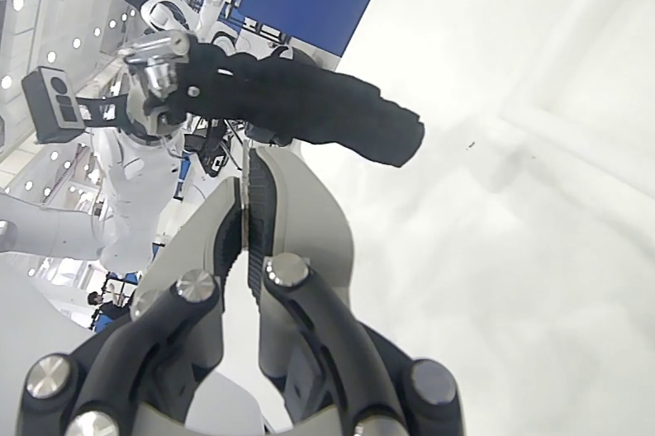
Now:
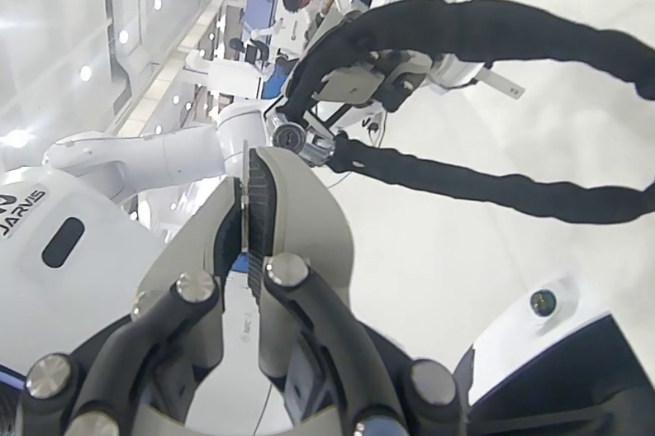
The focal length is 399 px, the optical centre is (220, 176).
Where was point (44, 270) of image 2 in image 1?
out of view
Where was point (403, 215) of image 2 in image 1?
hidden
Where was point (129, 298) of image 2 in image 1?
out of view
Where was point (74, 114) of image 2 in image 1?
out of view
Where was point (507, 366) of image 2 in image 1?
hidden
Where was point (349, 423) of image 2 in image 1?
on the gripper
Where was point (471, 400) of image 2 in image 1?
out of view
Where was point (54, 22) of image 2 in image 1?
out of view
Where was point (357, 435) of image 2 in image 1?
on the gripper
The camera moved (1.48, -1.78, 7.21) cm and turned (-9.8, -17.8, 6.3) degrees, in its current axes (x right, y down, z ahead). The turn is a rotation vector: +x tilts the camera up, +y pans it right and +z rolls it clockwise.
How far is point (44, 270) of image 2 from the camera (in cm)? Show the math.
Same point in image 1: out of view, so can't triangulate
Estimated depth ≈ 41.3 cm
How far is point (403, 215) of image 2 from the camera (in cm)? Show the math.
Same point in image 1: hidden, so can't triangulate
Estimated depth ≈ 209.8 cm
